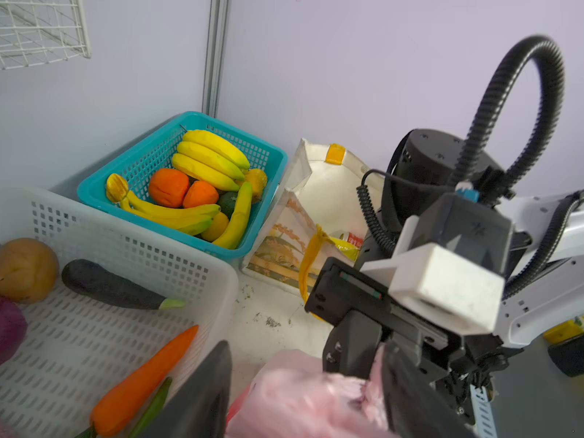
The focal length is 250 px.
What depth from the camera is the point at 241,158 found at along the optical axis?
0.555 m

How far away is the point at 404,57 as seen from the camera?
50.2 cm

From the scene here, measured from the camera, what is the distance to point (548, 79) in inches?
3.73

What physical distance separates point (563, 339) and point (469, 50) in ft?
2.355

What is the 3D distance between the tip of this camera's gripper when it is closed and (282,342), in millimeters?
365

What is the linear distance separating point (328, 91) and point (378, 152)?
18.9 cm

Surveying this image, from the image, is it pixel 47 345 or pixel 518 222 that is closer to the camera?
pixel 518 222

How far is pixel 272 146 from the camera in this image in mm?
634

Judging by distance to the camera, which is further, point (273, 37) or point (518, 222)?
point (273, 37)

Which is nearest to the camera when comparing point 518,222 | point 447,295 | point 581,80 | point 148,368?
point 447,295

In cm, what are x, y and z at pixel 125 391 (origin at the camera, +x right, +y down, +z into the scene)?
(-18.8, 18.3, 29.7)

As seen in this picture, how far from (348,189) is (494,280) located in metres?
0.428

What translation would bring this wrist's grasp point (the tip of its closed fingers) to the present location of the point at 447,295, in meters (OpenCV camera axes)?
(0.053, -0.023, -0.006)

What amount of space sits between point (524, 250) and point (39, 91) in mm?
593

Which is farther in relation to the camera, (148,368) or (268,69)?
(268,69)

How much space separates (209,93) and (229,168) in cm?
27.0

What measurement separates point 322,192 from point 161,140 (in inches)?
13.60

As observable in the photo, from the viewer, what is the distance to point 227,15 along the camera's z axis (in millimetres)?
575

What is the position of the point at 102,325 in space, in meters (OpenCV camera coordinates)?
(-0.260, 0.137, 0.360)

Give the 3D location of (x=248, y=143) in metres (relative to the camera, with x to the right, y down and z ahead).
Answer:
(-0.110, -0.179, 0.635)

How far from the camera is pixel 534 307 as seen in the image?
1.127 ft

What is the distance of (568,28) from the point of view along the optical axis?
39.7cm

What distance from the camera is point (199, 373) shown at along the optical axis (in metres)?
0.079

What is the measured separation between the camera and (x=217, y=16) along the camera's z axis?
56.6 cm

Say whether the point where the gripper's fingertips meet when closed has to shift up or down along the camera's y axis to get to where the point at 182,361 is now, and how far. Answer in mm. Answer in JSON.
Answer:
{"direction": "down", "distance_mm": 129}

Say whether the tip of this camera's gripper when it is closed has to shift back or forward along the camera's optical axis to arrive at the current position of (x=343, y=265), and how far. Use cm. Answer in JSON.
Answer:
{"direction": "forward", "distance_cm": 7.9}

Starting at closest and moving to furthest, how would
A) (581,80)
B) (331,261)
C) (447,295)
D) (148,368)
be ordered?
(447,295) → (331,261) → (148,368) → (581,80)
